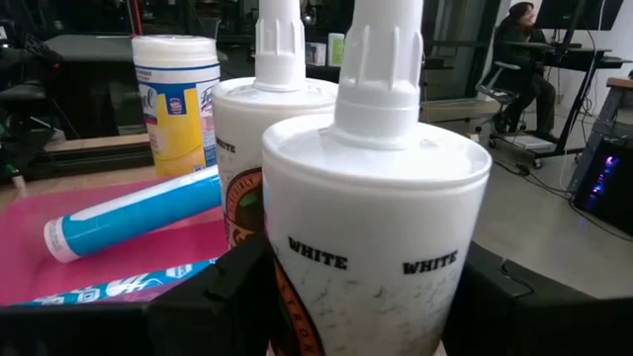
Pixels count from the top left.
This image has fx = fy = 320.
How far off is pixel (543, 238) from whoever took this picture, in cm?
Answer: Approximately 191.2 cm
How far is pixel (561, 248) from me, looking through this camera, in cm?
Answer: Approximately 183.0 cm
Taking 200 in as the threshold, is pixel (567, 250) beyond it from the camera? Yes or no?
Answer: No
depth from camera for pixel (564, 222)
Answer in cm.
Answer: Approximately 208.6 cm
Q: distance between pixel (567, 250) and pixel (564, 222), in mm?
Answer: Approximately 351 mm
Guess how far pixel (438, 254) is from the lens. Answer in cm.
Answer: Approximately 6.3 cm
